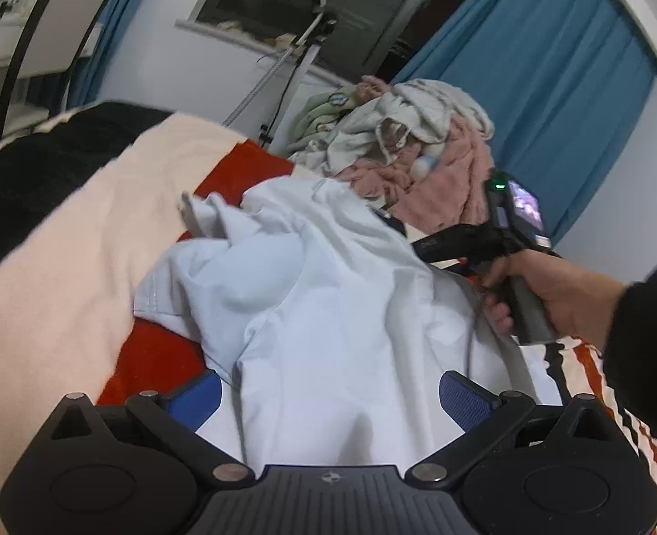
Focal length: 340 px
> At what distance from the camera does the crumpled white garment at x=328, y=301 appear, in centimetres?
approximately 28 cm
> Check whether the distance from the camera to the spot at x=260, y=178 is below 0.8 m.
yes
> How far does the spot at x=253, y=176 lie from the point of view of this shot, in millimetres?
approximately 398 mm
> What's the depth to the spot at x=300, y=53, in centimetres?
approximately 108 cm
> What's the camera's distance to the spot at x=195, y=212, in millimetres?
approximately 244 mm
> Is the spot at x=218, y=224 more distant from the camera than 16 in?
no
